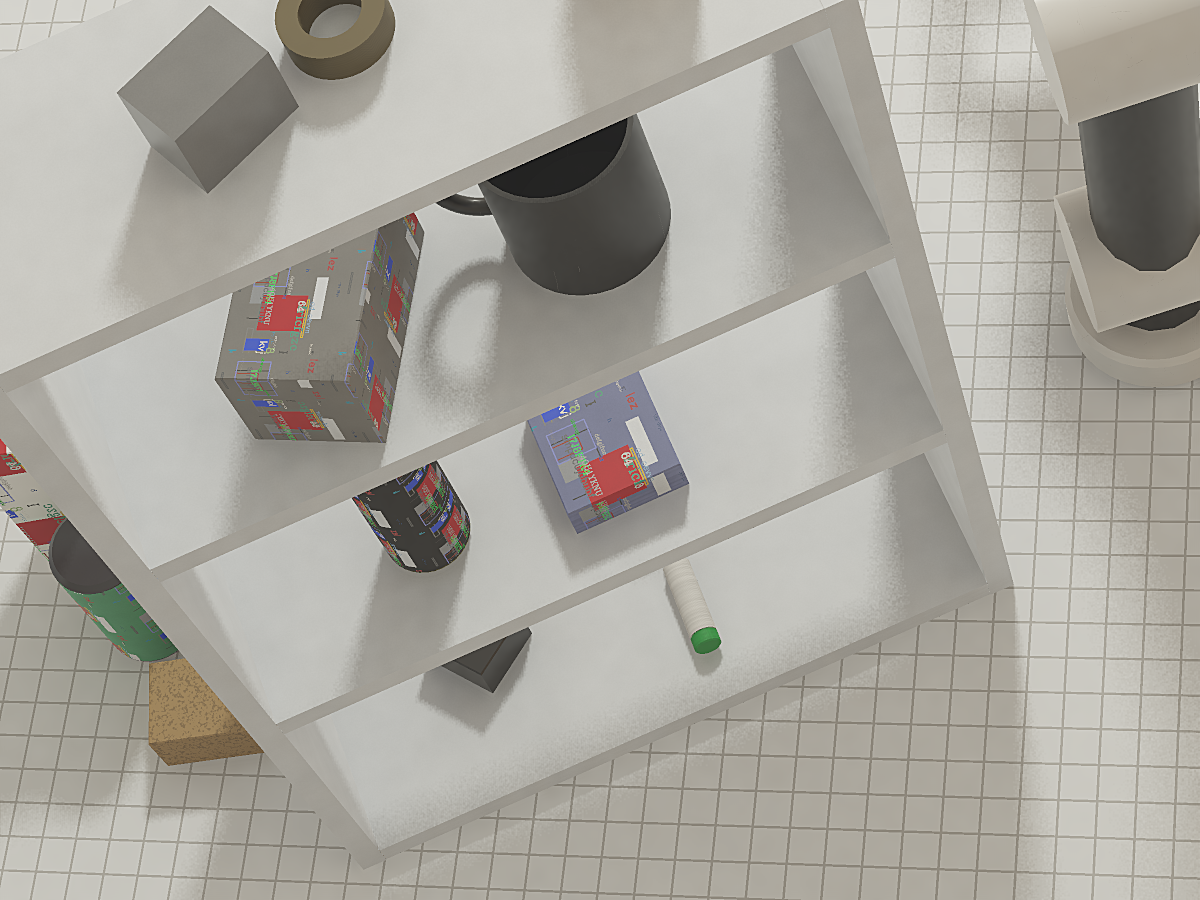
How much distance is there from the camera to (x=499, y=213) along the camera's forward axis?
5.638 ft

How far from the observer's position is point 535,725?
2.153 meters

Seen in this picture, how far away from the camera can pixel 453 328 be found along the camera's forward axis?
1778 mm

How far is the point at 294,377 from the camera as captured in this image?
1702 millimetres

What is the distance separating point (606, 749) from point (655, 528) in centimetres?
23.9

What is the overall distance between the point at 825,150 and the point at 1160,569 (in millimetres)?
483

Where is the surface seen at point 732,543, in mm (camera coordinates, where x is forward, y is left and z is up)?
(2180, -87, -61)

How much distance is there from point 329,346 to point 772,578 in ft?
1.768

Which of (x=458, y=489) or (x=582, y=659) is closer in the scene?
(x=458, y=489)

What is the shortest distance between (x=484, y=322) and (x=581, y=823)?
1.557ft

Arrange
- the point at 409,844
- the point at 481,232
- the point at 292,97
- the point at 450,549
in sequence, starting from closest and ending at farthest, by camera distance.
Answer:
the point at 292,97
the point at 481,232
the point at 450,549
the point at 409,844

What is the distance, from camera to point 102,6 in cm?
251.5

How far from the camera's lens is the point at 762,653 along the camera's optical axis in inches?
84.26

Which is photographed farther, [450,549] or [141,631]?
[141,631]

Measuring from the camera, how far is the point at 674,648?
2.155m

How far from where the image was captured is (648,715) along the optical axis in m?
2.138

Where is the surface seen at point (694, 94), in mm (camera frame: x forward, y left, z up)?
(1811, -52, 194)
